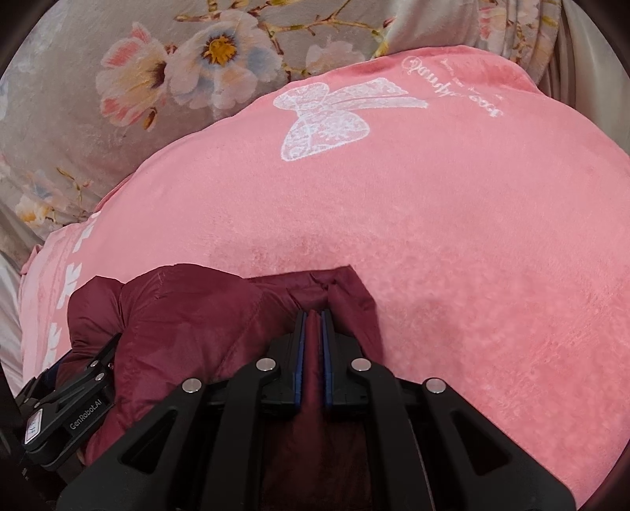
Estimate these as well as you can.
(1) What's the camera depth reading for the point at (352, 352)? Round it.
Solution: The point at (352, 352) sits about 9cm away.
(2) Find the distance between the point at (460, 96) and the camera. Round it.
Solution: Close to 27cm.
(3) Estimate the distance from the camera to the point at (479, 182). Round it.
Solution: The camera is 16cm from the point at (479, 182).
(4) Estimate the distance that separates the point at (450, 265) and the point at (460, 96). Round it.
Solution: approx 33cm
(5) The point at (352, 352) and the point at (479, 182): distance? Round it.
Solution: 17cm
